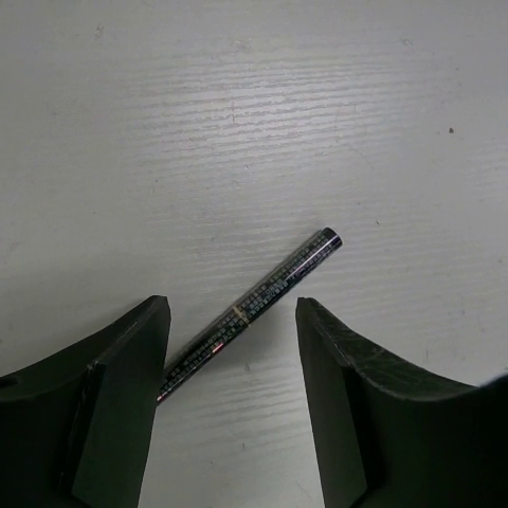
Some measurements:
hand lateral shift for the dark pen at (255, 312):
right by 0.9 centimetres
